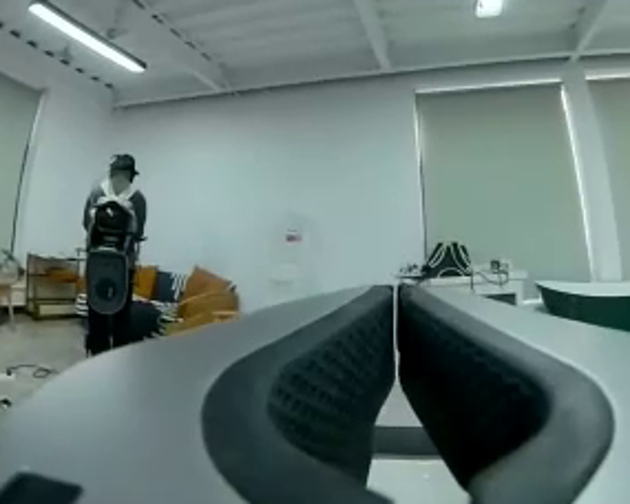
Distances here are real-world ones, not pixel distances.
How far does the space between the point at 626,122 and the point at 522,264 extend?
6.825 ft

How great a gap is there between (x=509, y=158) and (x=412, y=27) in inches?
69.73

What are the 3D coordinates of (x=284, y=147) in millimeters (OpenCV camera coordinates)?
(-396, -1209, 3877)

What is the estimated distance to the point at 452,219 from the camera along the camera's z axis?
3.341 meters

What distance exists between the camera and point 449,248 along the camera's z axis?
287.7cm

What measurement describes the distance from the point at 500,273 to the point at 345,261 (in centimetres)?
159.6

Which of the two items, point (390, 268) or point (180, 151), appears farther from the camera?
point (180, 151)

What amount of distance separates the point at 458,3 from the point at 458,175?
1801mm

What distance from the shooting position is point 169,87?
4.322 m

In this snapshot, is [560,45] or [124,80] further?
[124,80]

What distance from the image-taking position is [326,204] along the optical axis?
12.206ft

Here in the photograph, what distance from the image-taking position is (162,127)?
179.86 inches

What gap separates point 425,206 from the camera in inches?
134.50

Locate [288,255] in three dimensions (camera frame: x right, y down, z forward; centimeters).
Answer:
(-26.9, 3.6, 356.9)

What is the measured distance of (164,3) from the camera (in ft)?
8.183

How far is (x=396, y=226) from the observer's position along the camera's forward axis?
347.1 centimetres

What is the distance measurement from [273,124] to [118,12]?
209.9cm

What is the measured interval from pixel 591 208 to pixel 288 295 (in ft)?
10.561

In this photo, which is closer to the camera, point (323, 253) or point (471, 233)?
point (471, 233)

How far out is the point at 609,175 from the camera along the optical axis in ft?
8.850

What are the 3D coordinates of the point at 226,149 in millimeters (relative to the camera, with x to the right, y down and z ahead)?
(-1156, -1238, 4167)
